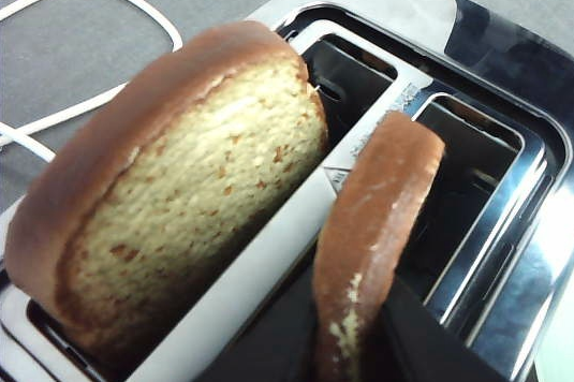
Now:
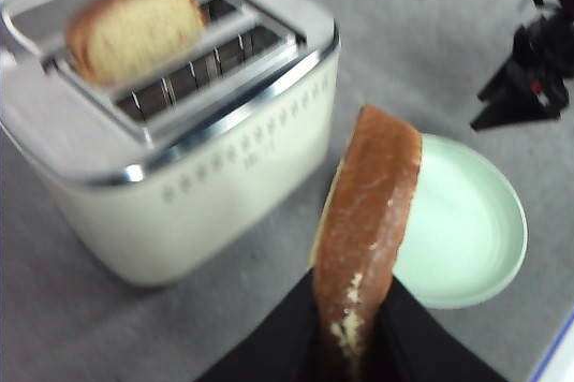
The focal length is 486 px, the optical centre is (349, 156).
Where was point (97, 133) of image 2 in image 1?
out of view
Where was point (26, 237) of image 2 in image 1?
out of view
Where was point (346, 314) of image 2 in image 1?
moved
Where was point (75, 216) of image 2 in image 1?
out of view
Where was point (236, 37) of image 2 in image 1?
hidden
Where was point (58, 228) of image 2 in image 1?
out of view
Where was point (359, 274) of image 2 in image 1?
moved
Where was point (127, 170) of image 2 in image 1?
out of view
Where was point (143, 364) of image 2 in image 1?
out of view
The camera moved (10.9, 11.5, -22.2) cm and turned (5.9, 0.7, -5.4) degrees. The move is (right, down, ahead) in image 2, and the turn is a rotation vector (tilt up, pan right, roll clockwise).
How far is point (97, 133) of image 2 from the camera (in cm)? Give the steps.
Match in image 1: out of view, so can't triangulate
Depth by eye ≈ 31.7 cm
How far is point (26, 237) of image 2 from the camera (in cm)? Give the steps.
Match in image 1: out of view, so can't triangulate
Depth by eye ≈ 46.3 cm
